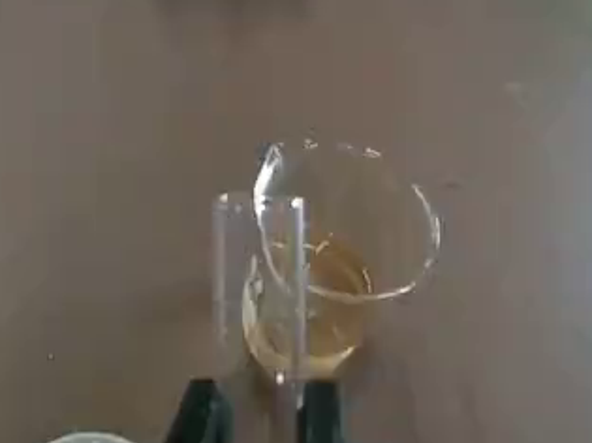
In this photo, of the surface at <455, 34> and the surface at <59, 290>, the one closer to the camera is the surface at <59, 290>.
As far as I can tell, the surface at <519, 121> is 49.2 cm from the camera.
The camera is separated from the surface at <196, 387> by 14.5 cm.
The estimated depth of the surface at <506, 143> from the camera is 47.8 cm.
